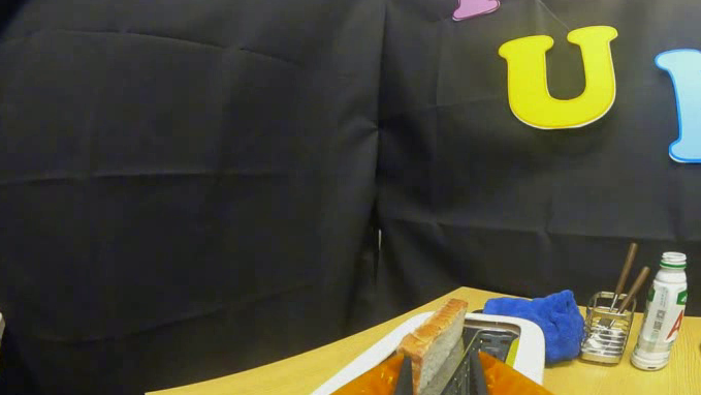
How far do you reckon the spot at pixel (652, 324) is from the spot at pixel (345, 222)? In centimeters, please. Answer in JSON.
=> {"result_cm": 90.7}
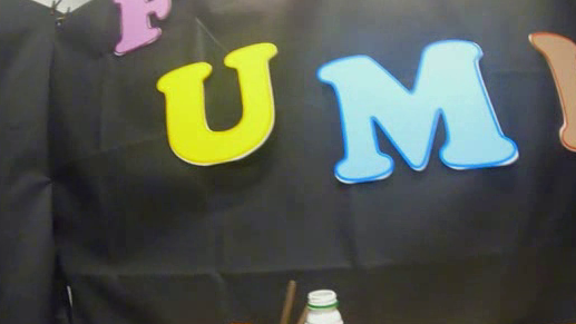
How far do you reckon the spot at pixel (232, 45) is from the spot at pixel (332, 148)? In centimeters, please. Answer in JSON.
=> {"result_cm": 39.6}
